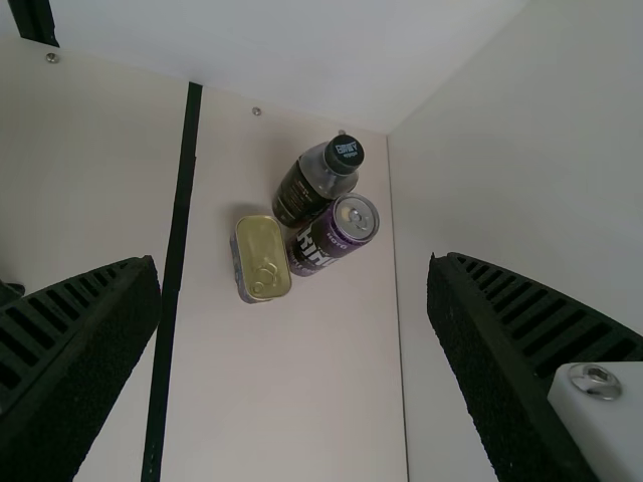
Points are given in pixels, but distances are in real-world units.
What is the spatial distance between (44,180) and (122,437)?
288mm

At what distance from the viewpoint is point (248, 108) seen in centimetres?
57.3

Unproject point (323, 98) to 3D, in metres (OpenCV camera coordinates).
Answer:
(0.001, -0.211, 0.588)

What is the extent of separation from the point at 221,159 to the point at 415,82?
0.291 m

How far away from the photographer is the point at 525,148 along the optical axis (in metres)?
0.408

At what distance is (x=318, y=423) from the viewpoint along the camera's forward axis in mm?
476

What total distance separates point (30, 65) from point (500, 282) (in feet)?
1.905

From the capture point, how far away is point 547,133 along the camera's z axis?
0.386 metres

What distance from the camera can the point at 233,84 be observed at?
555 mm

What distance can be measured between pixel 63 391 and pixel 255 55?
20.40 inches

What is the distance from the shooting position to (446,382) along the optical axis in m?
0.471

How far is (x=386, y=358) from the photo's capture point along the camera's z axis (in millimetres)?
543

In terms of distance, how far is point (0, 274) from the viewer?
0.390 metres

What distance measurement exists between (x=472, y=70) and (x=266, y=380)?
1.512 ft

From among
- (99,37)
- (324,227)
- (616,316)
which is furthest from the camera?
(99,37)

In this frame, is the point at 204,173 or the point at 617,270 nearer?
the point at 617,270

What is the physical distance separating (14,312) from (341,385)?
1.536 feet

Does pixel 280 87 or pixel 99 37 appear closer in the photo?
pixel 99 37

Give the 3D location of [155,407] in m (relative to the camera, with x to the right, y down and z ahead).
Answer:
(-0.175, 0.174, 0.410)

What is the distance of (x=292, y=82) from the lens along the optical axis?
21.79 inches

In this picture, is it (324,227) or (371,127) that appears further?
(371,127)

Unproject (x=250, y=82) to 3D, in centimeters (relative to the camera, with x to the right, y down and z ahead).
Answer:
(-10.0, -22.1, 55.2)

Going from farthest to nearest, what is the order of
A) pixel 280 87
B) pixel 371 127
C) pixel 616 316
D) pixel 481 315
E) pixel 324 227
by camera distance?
pixel 371 127
pixel 280 87
pixel 324 227
pixel 616 316
pixel 481 315
